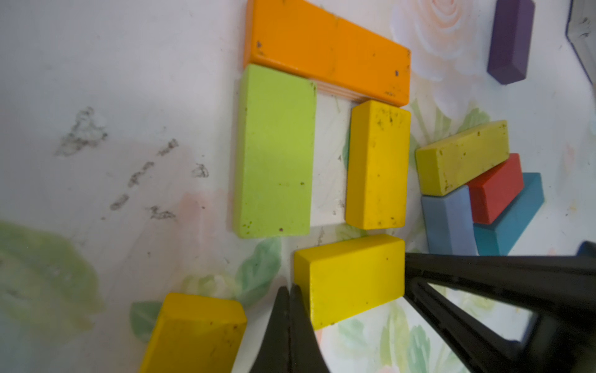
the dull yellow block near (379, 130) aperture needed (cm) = 3
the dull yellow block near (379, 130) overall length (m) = 0.06
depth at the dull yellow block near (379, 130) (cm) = 10
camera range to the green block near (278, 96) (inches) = 3
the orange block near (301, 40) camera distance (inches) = 3
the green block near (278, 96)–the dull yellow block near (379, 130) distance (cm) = 5
